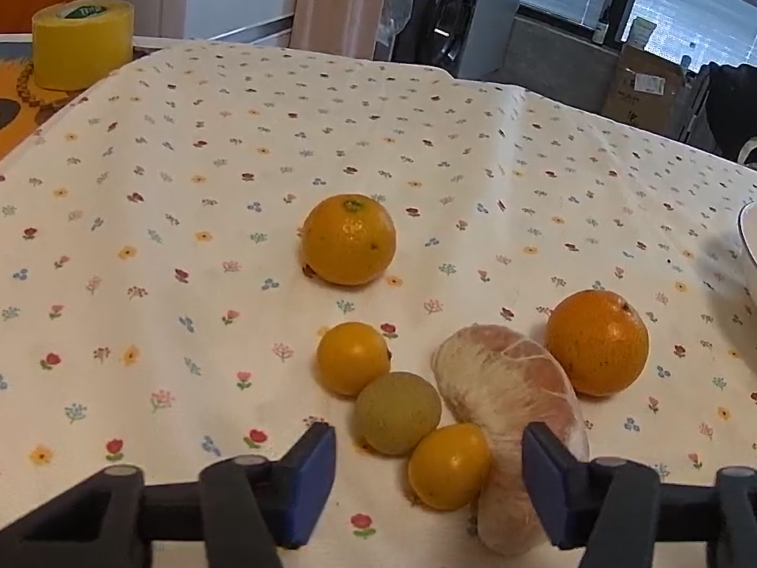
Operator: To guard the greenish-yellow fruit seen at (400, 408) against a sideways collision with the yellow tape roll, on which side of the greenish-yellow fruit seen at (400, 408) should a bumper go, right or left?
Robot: Left.
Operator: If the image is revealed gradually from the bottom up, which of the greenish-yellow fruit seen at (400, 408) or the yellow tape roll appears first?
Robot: The greenish-yellow fruit.
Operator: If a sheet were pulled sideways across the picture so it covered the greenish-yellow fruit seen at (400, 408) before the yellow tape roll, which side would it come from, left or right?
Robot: Right.
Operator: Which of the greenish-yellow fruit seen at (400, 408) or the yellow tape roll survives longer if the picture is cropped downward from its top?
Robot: The greenish-yellow fruit.
